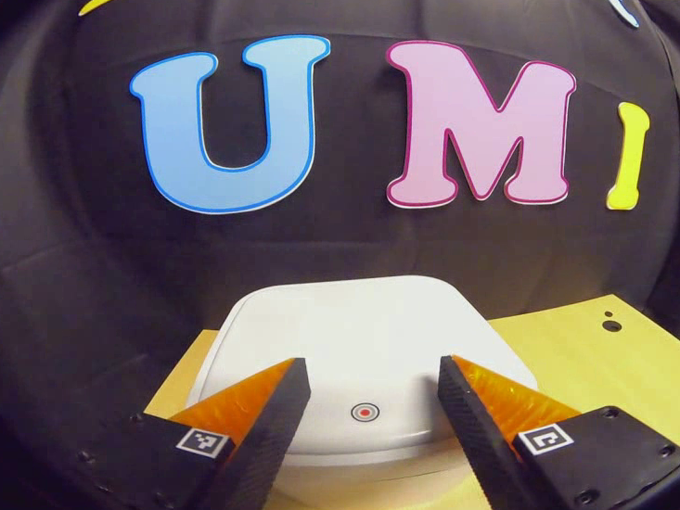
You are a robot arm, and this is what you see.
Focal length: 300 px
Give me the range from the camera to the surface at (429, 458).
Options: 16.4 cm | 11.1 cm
11.1 cm
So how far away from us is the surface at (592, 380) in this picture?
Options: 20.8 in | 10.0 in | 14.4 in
14.4 in
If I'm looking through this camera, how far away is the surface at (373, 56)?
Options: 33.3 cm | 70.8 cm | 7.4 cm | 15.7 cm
33.3 cm
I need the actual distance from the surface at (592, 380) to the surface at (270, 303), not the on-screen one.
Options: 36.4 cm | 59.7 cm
59.7 cm
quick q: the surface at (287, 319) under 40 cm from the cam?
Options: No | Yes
Yes
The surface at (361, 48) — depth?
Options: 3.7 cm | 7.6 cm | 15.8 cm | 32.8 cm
32.8 cm
